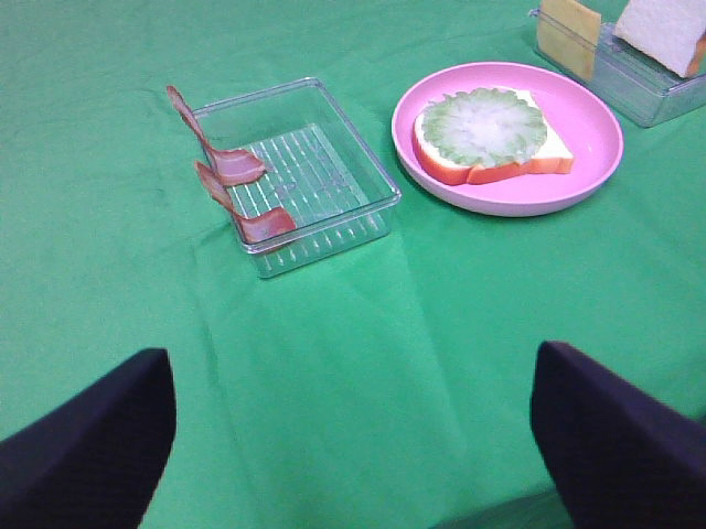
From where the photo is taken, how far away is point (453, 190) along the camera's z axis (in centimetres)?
46.6

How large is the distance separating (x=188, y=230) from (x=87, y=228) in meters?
0.090

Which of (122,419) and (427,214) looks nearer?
(122,419)

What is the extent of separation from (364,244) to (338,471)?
186 mm

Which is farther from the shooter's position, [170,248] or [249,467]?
[170,248]

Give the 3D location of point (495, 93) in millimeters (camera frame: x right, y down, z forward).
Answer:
(146, -148, 550)

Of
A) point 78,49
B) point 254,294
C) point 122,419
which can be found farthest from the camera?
point 78,49

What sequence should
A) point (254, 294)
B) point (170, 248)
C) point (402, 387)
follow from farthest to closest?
point (170, 248) > point (254, 294) > point (402, 387)

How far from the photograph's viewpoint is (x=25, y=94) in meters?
0.626

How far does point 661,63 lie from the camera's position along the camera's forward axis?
614mm

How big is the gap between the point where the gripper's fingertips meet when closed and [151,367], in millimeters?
42

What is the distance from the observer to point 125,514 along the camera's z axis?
3.82 inches

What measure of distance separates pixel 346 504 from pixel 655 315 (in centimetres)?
26.6

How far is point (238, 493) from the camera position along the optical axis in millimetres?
339

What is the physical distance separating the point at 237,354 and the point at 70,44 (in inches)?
20.43

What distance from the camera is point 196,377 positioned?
0.390 metres

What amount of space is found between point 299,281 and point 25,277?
0.744 feet

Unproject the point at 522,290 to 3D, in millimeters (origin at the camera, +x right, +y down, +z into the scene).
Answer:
(135, 39, 430)

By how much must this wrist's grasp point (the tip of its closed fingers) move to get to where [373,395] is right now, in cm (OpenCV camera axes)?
(1.6, 7.5, 25.6)

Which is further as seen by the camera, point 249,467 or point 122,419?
point 249,467

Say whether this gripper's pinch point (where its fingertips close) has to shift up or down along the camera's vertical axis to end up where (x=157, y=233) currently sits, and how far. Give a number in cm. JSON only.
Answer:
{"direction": "up", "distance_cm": 3.8}

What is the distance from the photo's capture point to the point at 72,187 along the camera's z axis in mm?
522

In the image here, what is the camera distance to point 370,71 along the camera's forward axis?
636 millimetres

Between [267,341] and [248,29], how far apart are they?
46.5cm

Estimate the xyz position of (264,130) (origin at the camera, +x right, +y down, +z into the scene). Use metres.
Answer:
(-0.089, -0.113, 0.558)

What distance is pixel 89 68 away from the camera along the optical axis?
656 millimetres

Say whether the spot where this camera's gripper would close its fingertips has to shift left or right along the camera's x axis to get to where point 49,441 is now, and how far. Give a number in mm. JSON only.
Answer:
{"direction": "left", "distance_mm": 44}
